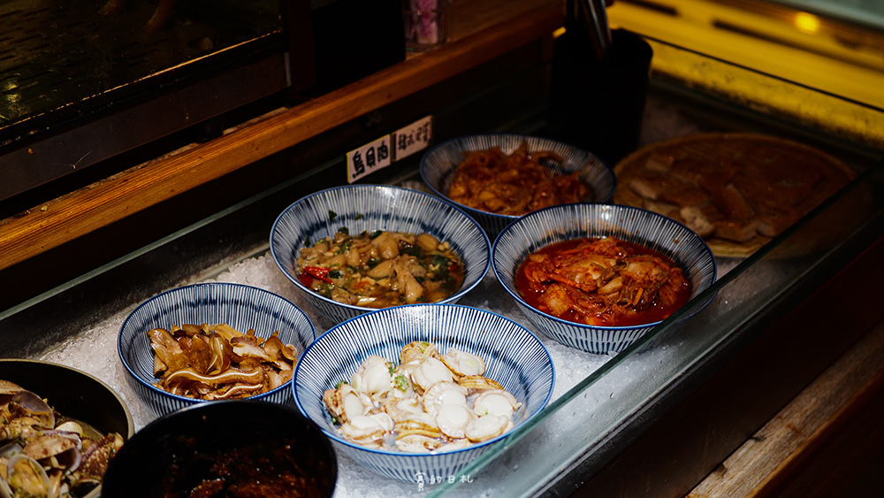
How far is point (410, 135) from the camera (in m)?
1.315
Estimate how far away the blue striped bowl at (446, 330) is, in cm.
108.8
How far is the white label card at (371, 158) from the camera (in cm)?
127.0
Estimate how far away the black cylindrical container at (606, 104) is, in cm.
136.0
